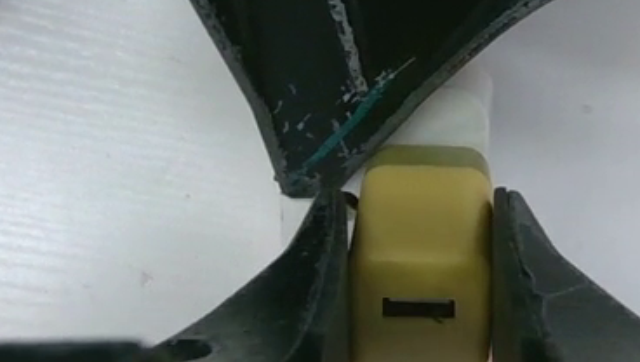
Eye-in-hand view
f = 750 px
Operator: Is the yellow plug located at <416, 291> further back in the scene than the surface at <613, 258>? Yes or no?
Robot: No
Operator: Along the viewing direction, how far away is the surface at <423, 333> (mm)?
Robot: 123 millimeters
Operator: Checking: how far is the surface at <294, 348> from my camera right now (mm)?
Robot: 76 millimeters
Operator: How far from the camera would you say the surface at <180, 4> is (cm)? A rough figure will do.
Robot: 23 centimeters
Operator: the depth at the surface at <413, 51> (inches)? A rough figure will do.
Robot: 6 inches
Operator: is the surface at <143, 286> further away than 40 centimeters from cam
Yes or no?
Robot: No
